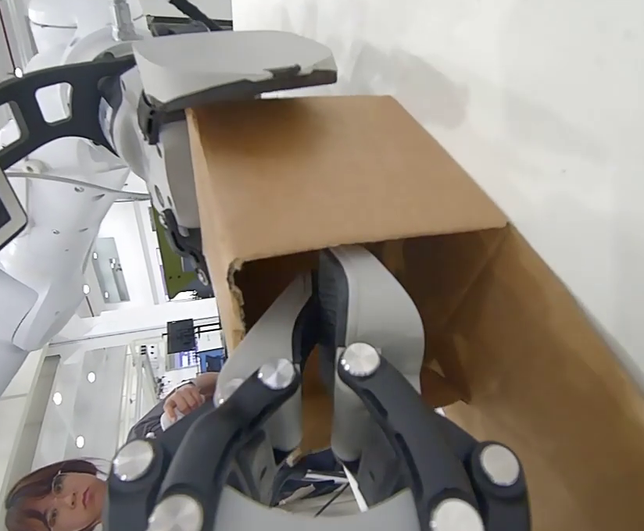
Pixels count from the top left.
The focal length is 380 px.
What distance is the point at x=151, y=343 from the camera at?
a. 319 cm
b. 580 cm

b. 580 cm

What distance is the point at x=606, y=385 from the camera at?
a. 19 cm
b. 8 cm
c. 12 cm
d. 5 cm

b. 8 cm

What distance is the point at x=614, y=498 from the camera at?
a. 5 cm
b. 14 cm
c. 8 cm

c. 8 cm

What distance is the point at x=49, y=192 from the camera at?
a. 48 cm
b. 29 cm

b. 29 cm

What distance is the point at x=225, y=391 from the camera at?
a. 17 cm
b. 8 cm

b. 8 cm

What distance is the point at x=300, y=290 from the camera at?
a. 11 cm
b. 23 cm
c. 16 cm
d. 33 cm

a. 11 cm

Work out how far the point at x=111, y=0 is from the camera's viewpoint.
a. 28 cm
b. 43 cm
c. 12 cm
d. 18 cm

d. 18 cm

